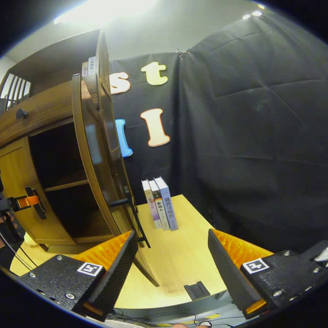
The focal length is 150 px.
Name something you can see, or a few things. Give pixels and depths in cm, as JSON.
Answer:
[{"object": "tabletop", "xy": [179, 255], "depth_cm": 43.8}]

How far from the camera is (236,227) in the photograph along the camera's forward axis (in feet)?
2.415

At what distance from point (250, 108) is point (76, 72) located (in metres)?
0.829

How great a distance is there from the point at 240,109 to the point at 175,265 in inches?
31.26

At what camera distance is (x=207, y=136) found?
0.836 meters

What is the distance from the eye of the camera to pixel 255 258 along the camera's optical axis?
6.9cm

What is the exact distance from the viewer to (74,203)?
2.542 ft

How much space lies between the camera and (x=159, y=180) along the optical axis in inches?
26.07

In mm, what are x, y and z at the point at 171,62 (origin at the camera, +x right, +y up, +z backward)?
(55, 1012, -987)

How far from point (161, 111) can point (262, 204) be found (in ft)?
3.129

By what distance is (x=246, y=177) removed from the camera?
630 millimetres

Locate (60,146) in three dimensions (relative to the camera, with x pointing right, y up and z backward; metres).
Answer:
(-0.600, 0.115, -0.683)

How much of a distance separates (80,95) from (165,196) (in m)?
0.489

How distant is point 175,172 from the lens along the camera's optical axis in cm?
111.1

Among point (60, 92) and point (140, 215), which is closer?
point (60, 92)

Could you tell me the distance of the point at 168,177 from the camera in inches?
43.47

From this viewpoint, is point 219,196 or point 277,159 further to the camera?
point 219,196
